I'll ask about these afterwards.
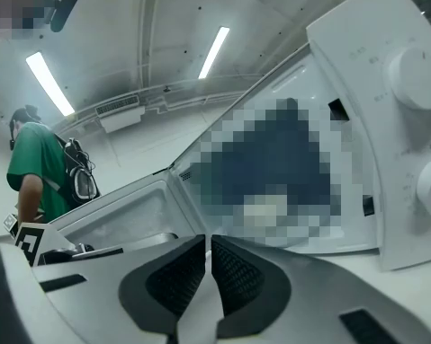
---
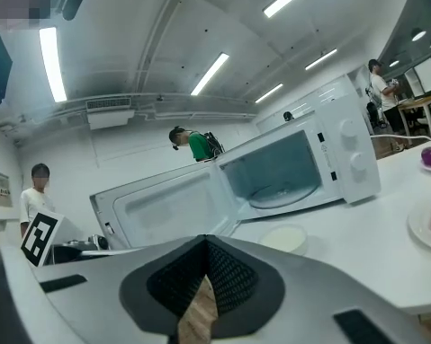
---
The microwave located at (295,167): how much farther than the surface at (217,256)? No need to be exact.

Approximately 47 cm.

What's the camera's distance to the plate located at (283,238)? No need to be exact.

Approximately 25 cm.

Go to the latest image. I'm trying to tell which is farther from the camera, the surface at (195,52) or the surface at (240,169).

The surface at (195,52).

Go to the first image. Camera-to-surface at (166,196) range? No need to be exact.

Approximately 30 cm.

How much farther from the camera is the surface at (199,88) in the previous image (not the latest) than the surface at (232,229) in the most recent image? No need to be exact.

309 cm.

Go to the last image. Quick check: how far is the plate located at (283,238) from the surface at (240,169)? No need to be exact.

Approximately 42 cm.

